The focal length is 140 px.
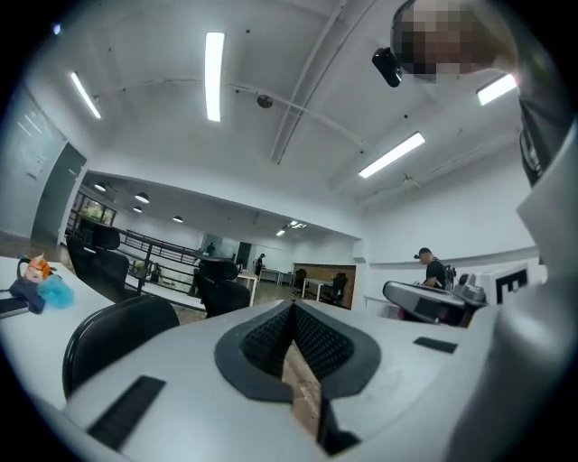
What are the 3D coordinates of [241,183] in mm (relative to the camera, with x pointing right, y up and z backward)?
(-1134, 1129, -2933)

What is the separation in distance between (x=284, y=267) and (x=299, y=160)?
14.186 feet

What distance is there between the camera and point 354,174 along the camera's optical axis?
2.860 meters

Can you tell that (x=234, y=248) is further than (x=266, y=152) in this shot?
Yes

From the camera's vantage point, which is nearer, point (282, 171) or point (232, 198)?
point (232, 198)

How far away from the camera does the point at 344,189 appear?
12.251ft

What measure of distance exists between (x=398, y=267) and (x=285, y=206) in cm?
311.1

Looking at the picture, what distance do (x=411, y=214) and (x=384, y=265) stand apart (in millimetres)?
1467

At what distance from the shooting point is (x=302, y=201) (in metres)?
3.341

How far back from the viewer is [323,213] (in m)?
3.477

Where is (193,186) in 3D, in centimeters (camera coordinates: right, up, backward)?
(-215.0, 102.7, -256.3)

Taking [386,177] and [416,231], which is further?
[386,177]

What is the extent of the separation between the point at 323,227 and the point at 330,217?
380mm

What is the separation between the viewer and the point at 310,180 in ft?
11.604

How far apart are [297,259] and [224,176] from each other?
4403 mm

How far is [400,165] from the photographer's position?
7.512 ft

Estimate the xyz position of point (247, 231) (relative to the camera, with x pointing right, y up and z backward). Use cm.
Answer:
(-169.1, 4.6, -521.2)

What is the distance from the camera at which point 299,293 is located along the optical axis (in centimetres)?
573.3

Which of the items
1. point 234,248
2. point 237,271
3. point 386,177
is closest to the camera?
point 237,271

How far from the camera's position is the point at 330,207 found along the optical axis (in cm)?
358.1

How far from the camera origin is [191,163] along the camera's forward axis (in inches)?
102.09

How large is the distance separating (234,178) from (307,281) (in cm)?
493.5

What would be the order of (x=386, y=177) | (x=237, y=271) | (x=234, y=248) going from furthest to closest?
(x=234, y=248) → (x=386, y=177) → (x=237, y=271)
